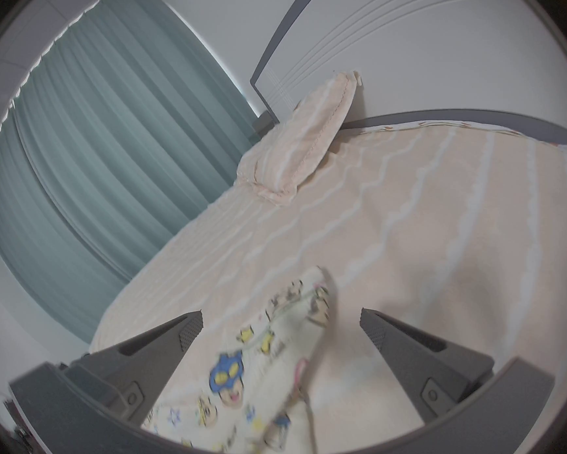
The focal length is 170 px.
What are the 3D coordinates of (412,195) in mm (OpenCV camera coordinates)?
(164, -40, 183)

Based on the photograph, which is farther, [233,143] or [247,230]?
[233,143]

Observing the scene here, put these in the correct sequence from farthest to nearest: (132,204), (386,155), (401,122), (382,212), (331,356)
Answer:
(132,204)
(401,122)
(386,155)
(382,212)
(331,356)

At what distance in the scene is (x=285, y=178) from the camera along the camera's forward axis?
1.305ft

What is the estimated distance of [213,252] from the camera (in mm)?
401

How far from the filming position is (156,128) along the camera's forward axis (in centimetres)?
91.1

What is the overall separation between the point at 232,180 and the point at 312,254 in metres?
1.240

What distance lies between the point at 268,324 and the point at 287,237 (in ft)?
0.473

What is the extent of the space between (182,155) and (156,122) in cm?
31.5

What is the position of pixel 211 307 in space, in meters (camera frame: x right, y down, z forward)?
(-0.116, 0.131, 0.244)

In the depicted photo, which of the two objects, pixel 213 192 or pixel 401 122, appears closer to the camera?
pixel 401 122

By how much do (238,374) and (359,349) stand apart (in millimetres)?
108

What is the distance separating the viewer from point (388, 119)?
37.5cm

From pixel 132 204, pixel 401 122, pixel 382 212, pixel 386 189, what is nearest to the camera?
pixel 382 212

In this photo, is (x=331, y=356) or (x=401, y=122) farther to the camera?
(x=401, y=122)

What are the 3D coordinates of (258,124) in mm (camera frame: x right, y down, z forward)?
(-171, -737, 1103)

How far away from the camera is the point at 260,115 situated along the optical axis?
1.054 meters

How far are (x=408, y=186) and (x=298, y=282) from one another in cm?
19.1

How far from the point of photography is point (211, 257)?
1.268ft

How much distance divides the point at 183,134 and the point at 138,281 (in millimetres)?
1021

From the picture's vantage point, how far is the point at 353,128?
1.652 feet

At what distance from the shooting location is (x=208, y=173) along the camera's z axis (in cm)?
118.8

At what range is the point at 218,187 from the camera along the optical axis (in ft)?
4.116
